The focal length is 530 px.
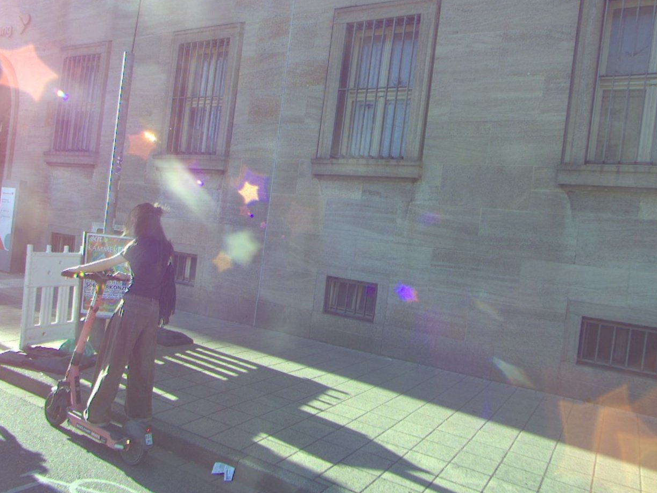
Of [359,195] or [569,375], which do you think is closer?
[569,375]

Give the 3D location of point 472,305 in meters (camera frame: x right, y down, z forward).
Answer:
(1.80, 0.72, 6.77)

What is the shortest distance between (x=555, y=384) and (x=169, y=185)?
6.83 m

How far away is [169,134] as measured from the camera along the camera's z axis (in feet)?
30.7

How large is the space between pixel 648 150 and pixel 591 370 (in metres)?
2.49

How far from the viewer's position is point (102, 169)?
10327mm

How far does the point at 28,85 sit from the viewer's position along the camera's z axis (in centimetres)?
1175

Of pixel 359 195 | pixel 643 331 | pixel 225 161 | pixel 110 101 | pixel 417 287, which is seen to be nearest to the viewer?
pixel 643 331

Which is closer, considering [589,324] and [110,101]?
[589,324]

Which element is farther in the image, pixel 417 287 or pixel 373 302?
pixel 373 302

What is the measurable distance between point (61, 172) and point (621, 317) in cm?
1042

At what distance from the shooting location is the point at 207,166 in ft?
29.1

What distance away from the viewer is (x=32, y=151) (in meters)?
11.5

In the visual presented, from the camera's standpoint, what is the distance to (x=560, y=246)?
635 centimetres

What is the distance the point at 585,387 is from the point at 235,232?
5.36 meters

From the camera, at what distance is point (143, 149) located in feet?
32.2

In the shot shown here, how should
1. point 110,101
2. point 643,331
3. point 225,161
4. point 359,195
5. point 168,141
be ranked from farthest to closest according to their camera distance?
point 110,101
point 168,141
point 225,161
point 359,195
point 643,331

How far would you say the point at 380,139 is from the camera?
784 cm

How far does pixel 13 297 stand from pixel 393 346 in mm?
6388

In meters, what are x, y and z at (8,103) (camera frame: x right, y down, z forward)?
(-8.90, -3.84, 14.36)

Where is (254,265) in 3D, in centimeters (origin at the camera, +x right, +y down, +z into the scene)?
(-119, 29, 840)

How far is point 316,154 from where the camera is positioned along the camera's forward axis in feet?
26.2

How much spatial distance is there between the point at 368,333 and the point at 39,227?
7949mm
